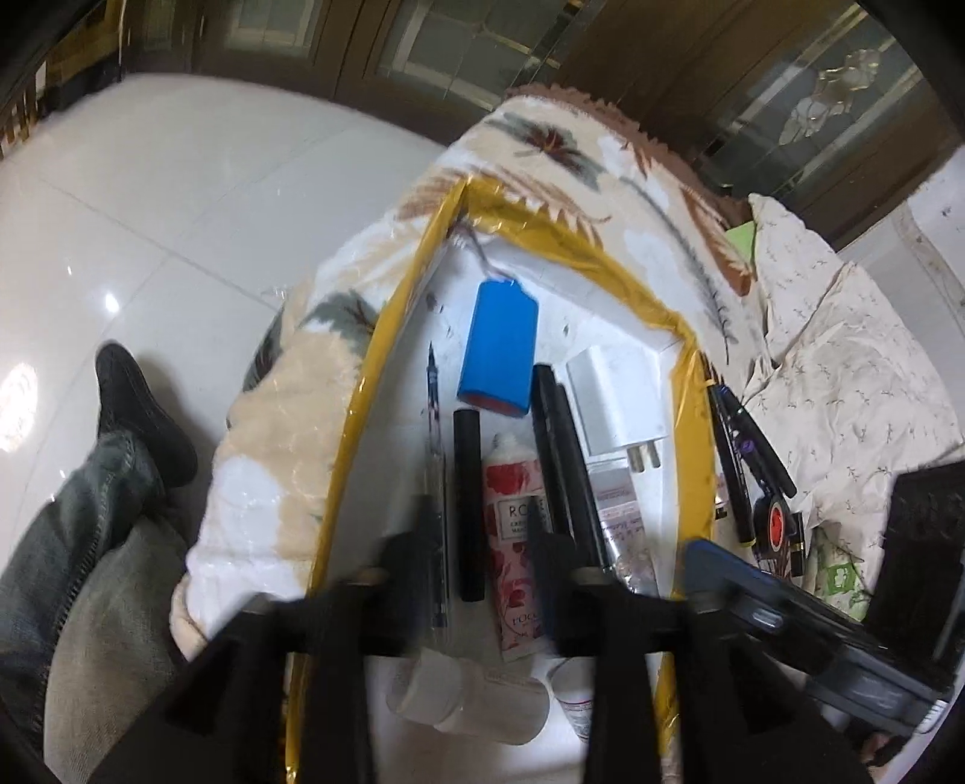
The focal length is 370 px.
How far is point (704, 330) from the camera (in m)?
0.306
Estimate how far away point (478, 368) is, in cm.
16.3
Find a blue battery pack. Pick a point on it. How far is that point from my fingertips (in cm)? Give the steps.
Where the fingertips would meet: pixel (479, 504), depth ≈ 13.1 cm
Blue battery pack: pixel (497, 363), depth ≈ 16.7 cm
Forward = object depth − fingertip depth = 16.7 − 13.1 = 3.6 cm
Right of the fingertips ≈ 0.8 cm
Down from the fingertips ≈ -5.5 cm
Total distance = √(forward² + right² + down²) = √(3.6² + 0.8² + (-5.5)²) = 6.6 cm
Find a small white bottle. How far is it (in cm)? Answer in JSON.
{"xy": [500, 706], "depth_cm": 10.2}
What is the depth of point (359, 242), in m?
0.205
